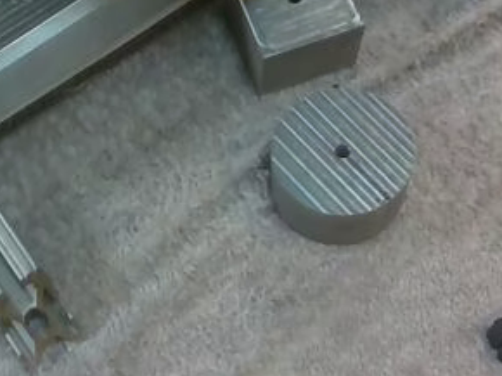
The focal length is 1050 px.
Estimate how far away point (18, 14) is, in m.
0.371
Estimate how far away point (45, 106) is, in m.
0.420
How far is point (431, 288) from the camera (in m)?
0.377
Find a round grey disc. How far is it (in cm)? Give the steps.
Position in the image: (345, 148)
Edges: (343, 89), (343, 243)
Size in the image = 243 - 89 = 154 px
Real size ≈ 5.5 cm
Distance = focal length · real size / size in the image = 1050 · 5.5 / 154 = 37.5 cm
